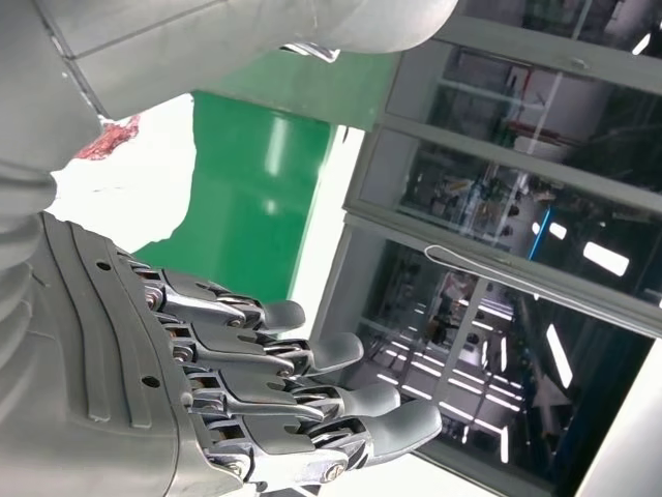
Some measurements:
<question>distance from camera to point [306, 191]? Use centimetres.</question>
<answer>Point [306, 191] sits about 87.7cm away.</answer>
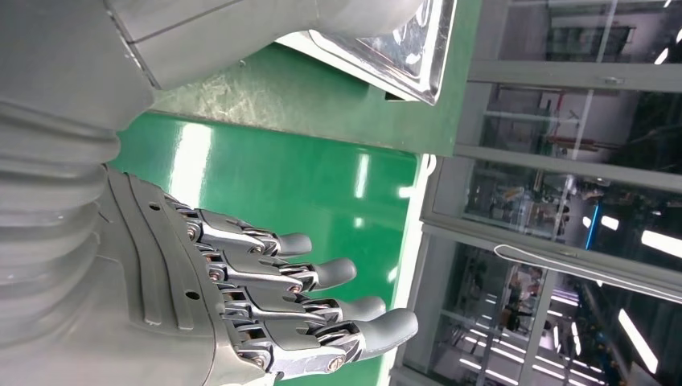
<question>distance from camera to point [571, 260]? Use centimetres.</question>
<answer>Point [571, 260] sits about 227.2cm away.</answer>
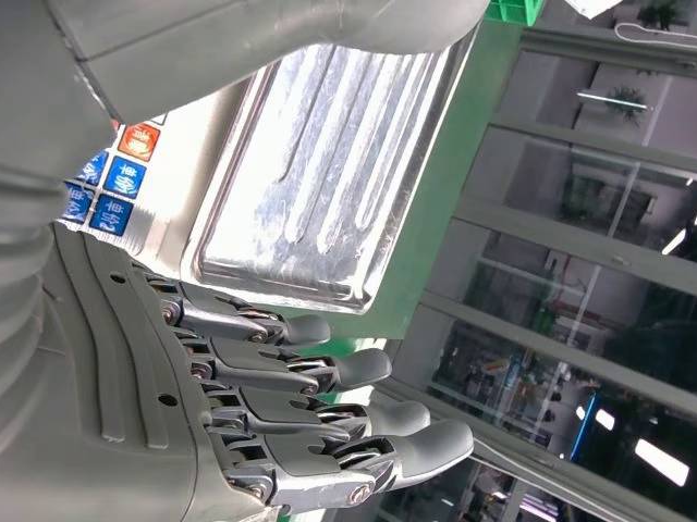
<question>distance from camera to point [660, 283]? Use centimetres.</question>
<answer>Point [660, 283] sits about 247.2cm away.</answer>
